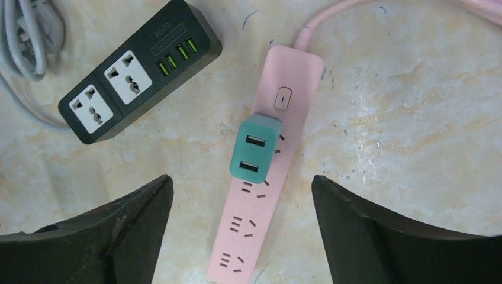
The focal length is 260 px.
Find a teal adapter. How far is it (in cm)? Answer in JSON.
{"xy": [258, 134], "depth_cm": 16.4}
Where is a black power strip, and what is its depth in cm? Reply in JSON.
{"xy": [173, 47], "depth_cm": 20.4}
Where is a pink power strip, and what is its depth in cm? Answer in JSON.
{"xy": [293, 66], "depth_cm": 19.4}
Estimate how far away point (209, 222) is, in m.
0.27
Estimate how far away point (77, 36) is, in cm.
24.9
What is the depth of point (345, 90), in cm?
21.8
